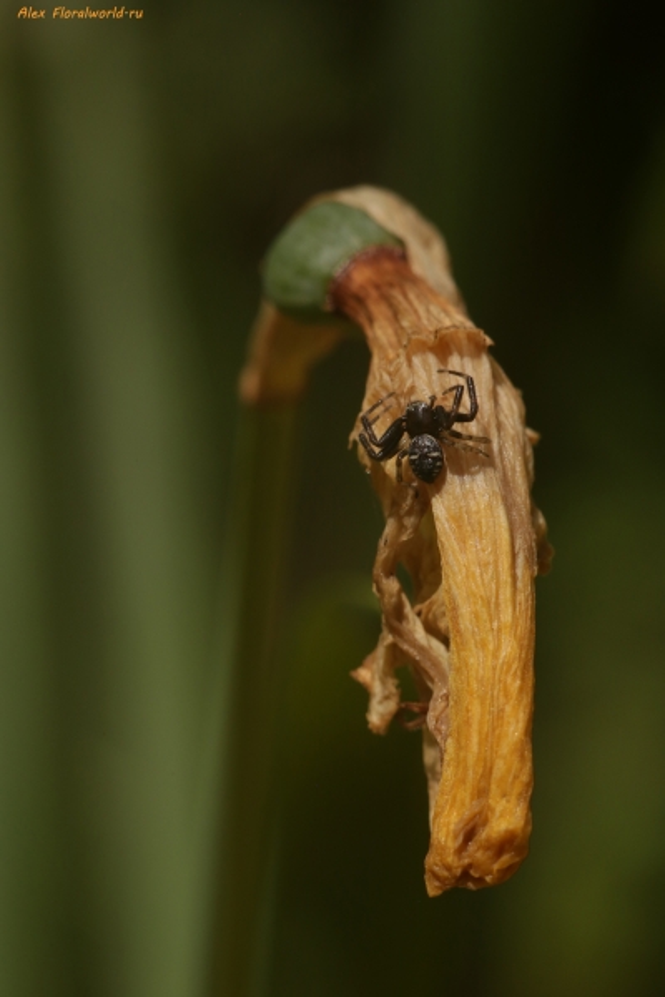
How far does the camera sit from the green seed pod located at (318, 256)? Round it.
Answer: The camera is 13 cm from the green seed pod located at (318, 256).
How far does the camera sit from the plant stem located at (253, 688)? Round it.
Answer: The camera is 15 cm from the plant stem located at (253, 688).
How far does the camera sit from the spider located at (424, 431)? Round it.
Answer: The camera is 11 cm from the spider located at (424, 431).
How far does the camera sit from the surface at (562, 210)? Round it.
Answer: The camera is 19 cm from the surface at (562, 210).
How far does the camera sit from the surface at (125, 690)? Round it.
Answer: The camera is 18 cm from the surface at (125, 690).
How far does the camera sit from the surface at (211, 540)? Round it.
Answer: The camera is 19 cm from the surface at (211, 540).
